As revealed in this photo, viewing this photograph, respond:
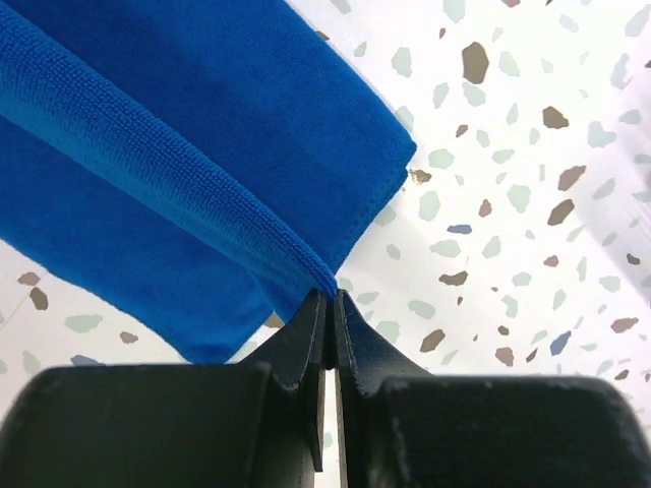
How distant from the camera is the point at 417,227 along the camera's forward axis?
0.804 ft

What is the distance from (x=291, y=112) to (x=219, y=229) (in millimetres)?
92

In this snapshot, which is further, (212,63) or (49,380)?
(212,63)

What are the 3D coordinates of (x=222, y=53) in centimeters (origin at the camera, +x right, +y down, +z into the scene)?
(-5.4, -9.6, 19.4)

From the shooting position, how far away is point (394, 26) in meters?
0.20

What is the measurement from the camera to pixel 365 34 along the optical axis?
0.669 feet

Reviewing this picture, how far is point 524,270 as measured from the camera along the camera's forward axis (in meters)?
0.27

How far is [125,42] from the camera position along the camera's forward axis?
186 millimetres

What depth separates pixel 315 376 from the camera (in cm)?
7.5

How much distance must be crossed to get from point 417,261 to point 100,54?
202 mm

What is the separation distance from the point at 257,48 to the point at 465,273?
18.1cm

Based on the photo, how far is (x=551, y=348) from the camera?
29.6 centimetres

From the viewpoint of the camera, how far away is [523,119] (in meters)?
0.23

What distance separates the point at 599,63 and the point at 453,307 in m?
0.17

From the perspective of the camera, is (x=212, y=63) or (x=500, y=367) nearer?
(x=212, y=63)

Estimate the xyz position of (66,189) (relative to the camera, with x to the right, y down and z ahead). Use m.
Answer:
(-0.135, -0.031, 0.201)

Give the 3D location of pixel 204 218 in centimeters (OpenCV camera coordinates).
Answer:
(-4.6, -1.2, 14.3)

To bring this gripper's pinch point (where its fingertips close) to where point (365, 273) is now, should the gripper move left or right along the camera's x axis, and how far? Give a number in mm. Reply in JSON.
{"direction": "right", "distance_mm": 21}

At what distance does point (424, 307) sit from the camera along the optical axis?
10.44 inches

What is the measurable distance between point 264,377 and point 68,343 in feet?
0.82

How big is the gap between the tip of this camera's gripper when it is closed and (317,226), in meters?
0.09

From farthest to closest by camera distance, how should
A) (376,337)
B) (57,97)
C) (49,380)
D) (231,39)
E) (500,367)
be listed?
(500,367)
(231,39)
(57,97)
(376,337)
(49,380)

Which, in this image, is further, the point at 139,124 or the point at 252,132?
the point at 252,132

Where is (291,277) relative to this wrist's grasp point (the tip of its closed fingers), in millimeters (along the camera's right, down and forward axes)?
(-15, -8, 3)

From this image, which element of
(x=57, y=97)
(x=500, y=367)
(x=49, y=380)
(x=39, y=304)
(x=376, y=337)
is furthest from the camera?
(x=500, y=367)

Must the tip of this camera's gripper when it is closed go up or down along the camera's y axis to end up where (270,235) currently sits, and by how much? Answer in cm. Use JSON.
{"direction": "up", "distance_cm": 2.3}
